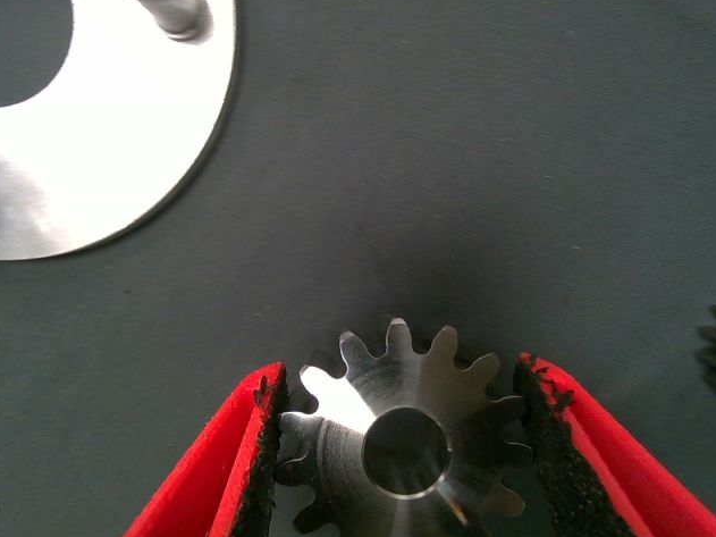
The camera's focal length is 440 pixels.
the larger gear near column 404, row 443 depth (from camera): 8.1cm.
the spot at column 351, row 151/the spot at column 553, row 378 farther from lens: The spot at column 351, row 151.
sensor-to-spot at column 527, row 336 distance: 13.7cm.
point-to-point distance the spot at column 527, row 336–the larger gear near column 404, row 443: 7.2cm.
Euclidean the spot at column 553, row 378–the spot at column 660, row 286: 8.6cm.
